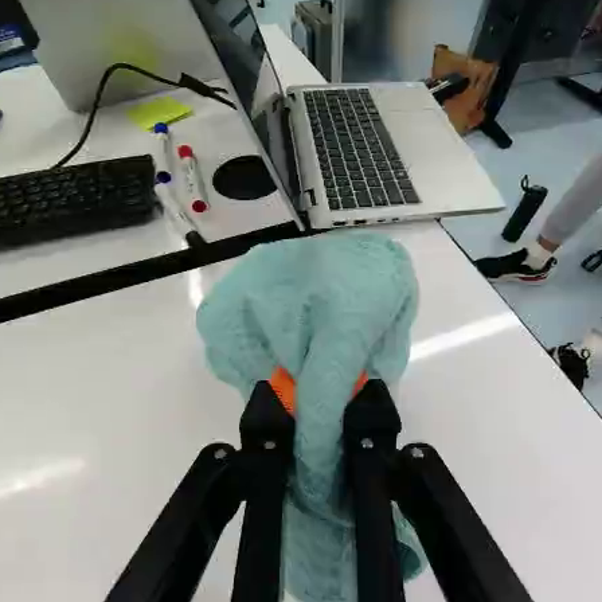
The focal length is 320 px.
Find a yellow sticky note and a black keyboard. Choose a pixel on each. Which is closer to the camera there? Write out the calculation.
Yellow sticky note: pixel (164, 109), depth ≈ 49.8 cm
Black keyboard: pixel (364, 175), depth ≈ 38.5 cm
Compare the depths: 38.5 < 49.8
Closer: black keyboard
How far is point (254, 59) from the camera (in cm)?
33.4
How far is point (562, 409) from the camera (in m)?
0.253
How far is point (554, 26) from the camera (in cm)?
186.9
